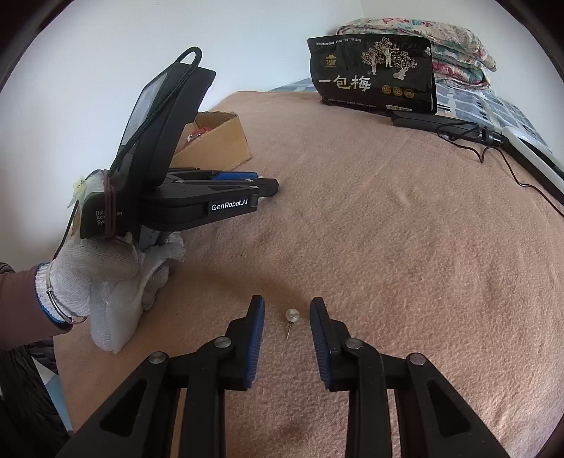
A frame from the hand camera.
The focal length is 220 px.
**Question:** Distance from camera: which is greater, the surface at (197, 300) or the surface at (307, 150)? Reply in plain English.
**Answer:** My answer is the surface at (307, 150).

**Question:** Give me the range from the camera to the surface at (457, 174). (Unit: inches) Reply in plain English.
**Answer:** 7.0 inches, roughly.

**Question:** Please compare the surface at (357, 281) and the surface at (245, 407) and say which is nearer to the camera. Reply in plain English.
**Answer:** Going with the surface at (245, 407).

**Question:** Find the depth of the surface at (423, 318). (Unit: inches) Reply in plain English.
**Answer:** Maybe 4.3 inches.

